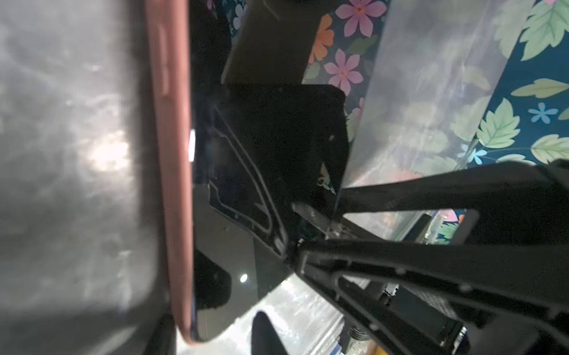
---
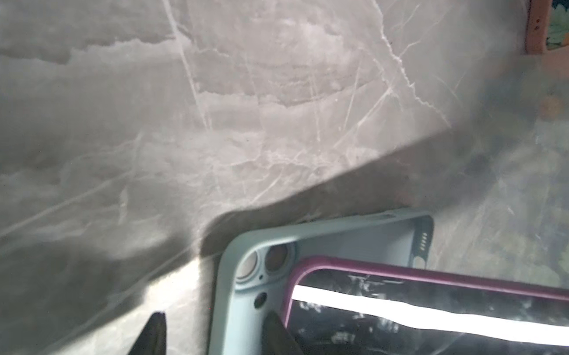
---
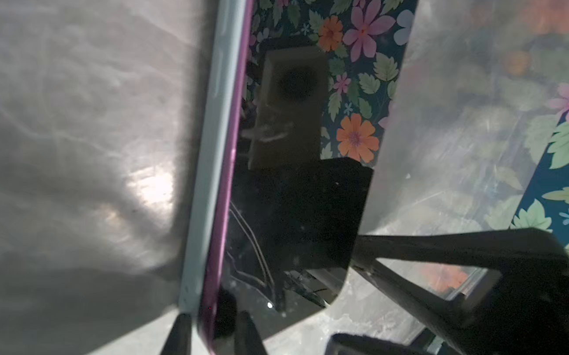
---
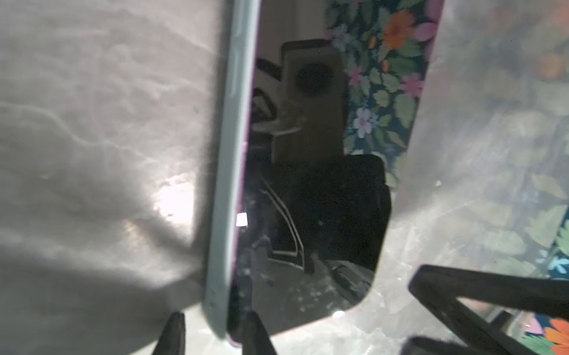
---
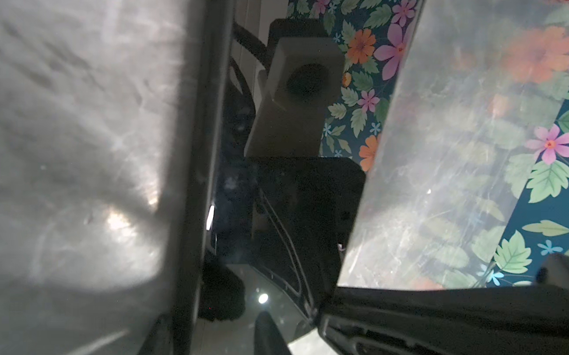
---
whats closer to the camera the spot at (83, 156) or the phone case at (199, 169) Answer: spot at (83, 156)
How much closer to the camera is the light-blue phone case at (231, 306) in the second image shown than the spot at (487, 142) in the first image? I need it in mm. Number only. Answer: 465
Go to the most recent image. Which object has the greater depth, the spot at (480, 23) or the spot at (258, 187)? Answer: spot at (480, 23)
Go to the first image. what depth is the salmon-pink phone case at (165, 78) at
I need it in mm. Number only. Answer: 52
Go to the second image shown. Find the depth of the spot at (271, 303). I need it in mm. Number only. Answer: 134
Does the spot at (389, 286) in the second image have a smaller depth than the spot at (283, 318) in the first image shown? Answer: Yes.
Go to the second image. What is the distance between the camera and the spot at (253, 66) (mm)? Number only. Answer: 108
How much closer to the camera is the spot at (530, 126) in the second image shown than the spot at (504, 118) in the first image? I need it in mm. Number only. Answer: 249
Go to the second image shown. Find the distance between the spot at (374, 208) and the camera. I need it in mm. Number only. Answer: 179
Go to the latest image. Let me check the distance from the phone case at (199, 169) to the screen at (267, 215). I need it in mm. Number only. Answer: 30
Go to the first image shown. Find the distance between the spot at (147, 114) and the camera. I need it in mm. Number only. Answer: 54
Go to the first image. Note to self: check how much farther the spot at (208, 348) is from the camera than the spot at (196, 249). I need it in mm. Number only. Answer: 41
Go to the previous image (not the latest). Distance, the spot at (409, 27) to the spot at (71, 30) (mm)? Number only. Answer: 98
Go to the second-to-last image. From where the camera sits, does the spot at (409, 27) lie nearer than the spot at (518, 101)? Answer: Yes.
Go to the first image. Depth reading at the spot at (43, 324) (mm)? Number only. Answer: 54
